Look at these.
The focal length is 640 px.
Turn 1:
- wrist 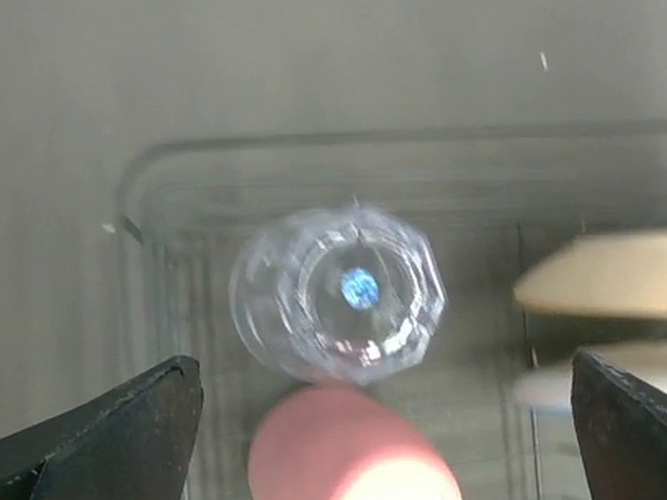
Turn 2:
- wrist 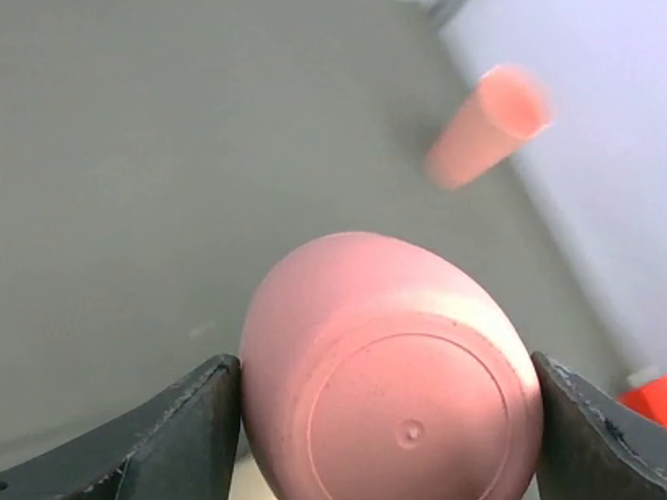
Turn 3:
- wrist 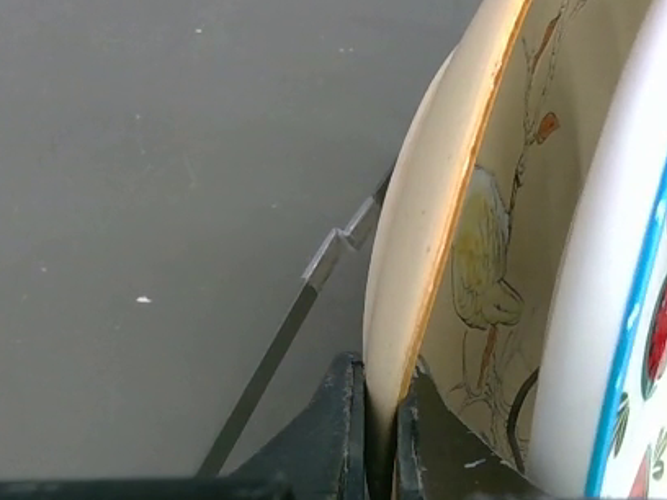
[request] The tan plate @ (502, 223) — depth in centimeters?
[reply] 16
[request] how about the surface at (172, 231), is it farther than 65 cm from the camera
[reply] No
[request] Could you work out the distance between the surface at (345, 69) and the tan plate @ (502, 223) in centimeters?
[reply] 23
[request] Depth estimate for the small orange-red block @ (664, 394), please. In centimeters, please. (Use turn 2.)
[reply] 69
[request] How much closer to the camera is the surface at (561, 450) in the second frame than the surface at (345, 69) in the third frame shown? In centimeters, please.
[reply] 26
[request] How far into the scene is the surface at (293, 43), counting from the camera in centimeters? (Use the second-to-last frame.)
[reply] 77
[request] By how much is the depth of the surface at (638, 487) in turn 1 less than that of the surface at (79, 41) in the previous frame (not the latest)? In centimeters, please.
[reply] 53
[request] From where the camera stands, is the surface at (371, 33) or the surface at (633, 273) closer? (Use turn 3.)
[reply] surface at (633, 273)
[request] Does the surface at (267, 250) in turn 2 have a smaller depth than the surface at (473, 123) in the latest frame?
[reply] No
